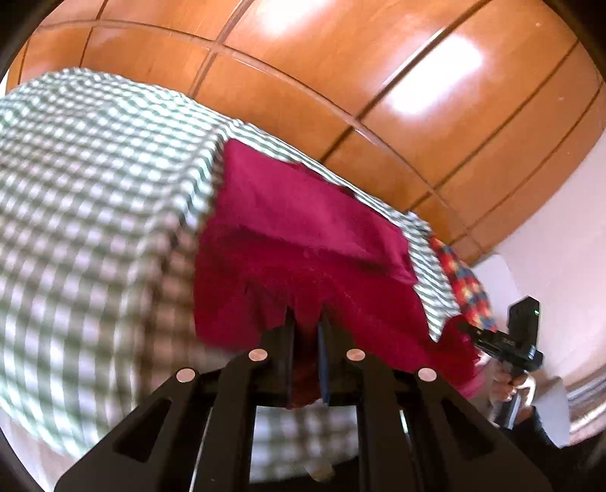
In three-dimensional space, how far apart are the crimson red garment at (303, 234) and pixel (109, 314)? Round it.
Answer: Approximately 24 cm.
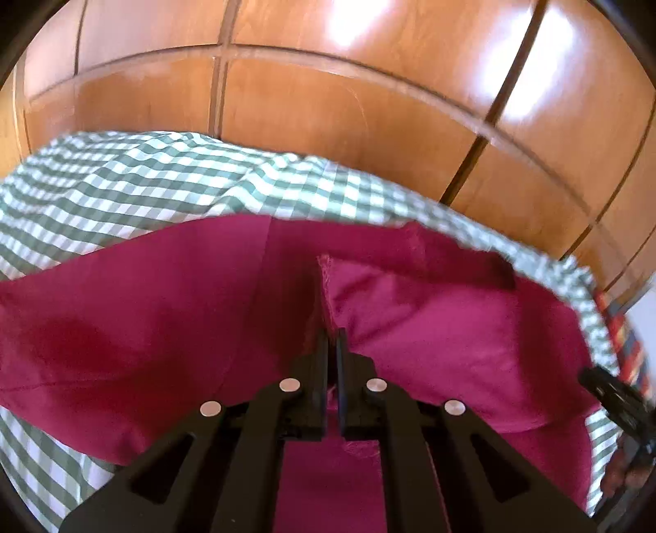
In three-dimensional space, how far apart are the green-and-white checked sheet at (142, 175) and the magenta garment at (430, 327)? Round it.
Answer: Approximately 31 cm.
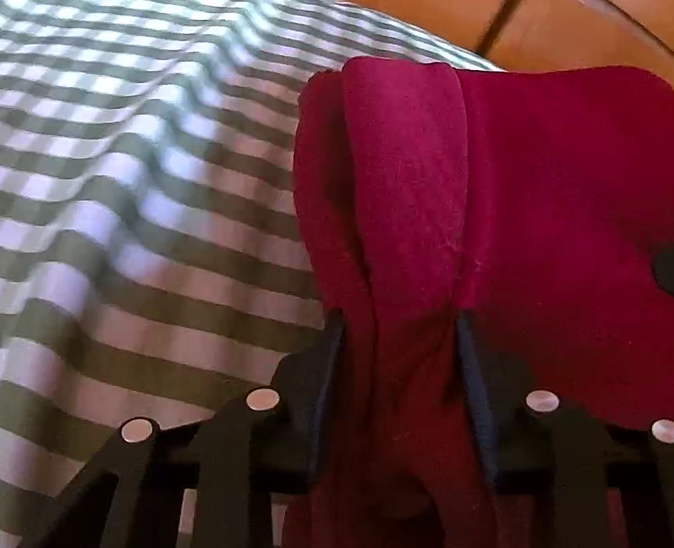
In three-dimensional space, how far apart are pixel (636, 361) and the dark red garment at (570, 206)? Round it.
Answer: Approximately 6 cm.
